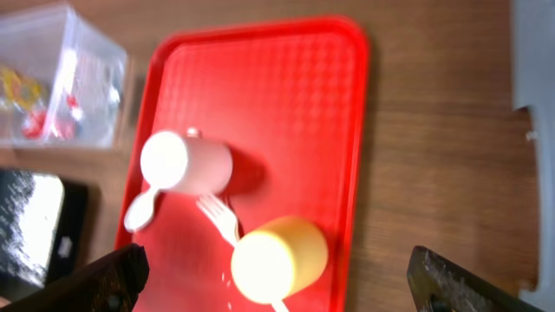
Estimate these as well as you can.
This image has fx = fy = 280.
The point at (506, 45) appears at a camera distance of 26.4 cm.
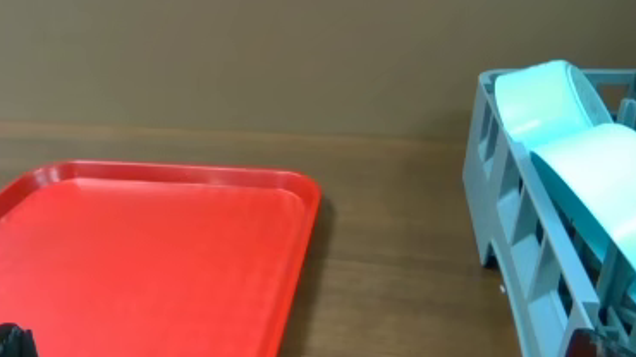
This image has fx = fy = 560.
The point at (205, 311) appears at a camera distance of 38.1 cm.
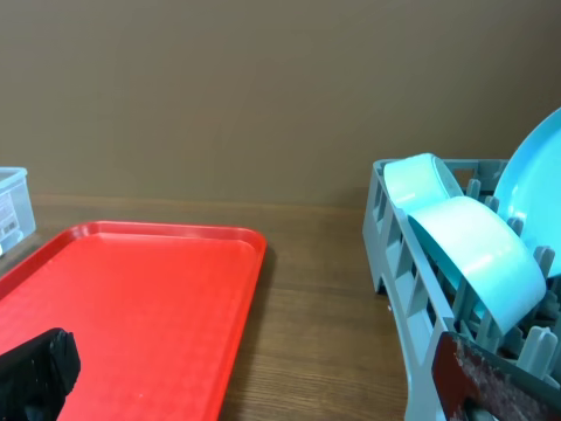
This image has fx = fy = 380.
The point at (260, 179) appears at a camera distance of 63.1 cm.
